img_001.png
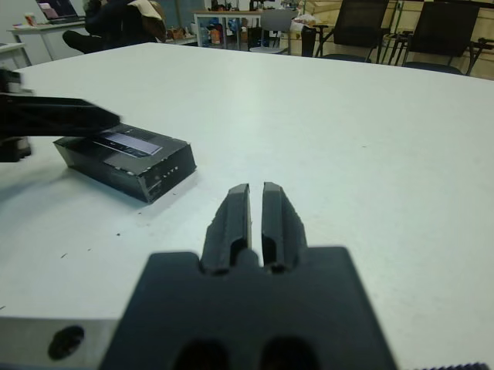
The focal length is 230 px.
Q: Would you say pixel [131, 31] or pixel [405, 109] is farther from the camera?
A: Pixel [131, 31].
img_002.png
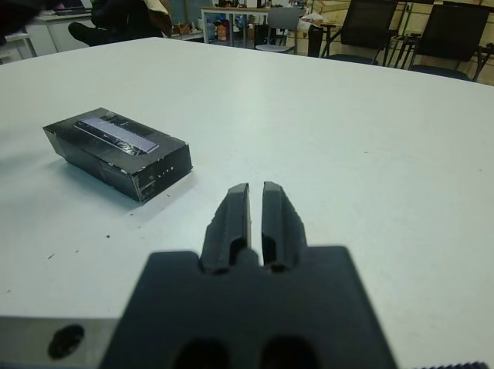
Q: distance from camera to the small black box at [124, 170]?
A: Approximately 0.158 m.
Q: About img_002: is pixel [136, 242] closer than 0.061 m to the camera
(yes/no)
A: No.
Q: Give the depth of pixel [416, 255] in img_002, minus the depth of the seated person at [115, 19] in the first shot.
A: -1.561 m.
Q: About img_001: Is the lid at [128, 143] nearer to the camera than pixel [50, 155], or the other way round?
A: The lid at [128, 143].
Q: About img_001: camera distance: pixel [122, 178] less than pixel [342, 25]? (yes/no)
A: Yes.
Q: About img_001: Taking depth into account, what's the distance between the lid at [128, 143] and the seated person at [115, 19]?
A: Approximately 2.208 m.
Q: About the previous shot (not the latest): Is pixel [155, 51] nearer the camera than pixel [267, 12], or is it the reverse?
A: Pixel [155, 51].
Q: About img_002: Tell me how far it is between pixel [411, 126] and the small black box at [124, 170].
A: Approximately 0.310 m.
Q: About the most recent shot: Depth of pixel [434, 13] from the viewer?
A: Approximately 1.640 m.
